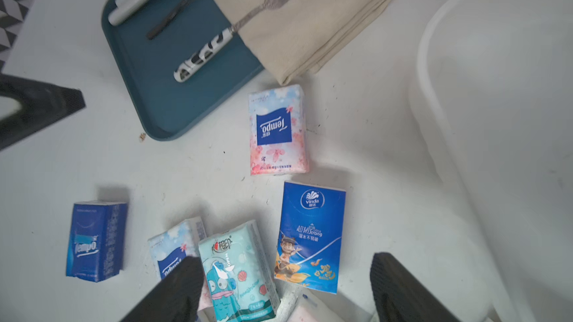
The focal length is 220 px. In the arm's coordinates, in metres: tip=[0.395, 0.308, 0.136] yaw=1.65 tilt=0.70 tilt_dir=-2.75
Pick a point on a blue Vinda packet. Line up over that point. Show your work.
Blue Vinda packet: pixel (311, 238)
Going straight down, the gripper lands at: (302, 222)
Offset right in the image ≈ 0.007 m
Offset up in the image ≈ -0.011 m
Image right, in the arm's axes = (cos(yaw), sin(yaw)) = (cos(1.65), sin(1.65)) = (-0.079, 0.997)
Image up, in the arm's axes = (-sin(yaw), cos(yaw)) = (-0.997, -0.079)
Move = offset right × image right + offset up × image up = 0.007 × (-0.079, 0.997) + (-0.011) × (-0.997, -0.079) = (0.010, 0.008) m
Target = tip + move = (0.395, 0.308) + (0.010, 0.008) = (0.405, 0.316) m
Length of the move = √(0.010² + 0.008²) = 0.013 m
Lined up before moving (within 0.02 m)? 0.013 < 0.02, so yes
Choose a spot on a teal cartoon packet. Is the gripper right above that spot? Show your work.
Teal cartoon packet: pixel (234, 272)
Going straight down, the gripper lands at: (302, 222)
Offset right in the image ≈ -0.058 m
Offset up in the image ≈ -0.041 m
Image right, in the arm's axes = (cos(yaw), sin(yaw)) = (cos(1.65), sin(1.65)) = (-0.079, 0.997)
Image up, in the arm's axes = (-sin(yaw), cos(yaw)) = (-0.997, -0.079)
Move = offset right × image right + offset up × image up = -0.058 × (-0.079, 0.997) + (-0.041) × (-0.997, -0.079) = (0.045, -0.055) m
Target = tip + move = (0.395, 0.308) + (0.045, -0.055) = (0.440, 0.253) m
Length of the move = √(0.045² + (-0.055)²) = 0.071 m
Lined up (within 0.02 m)? 0.071 ≥ 0.02, so no
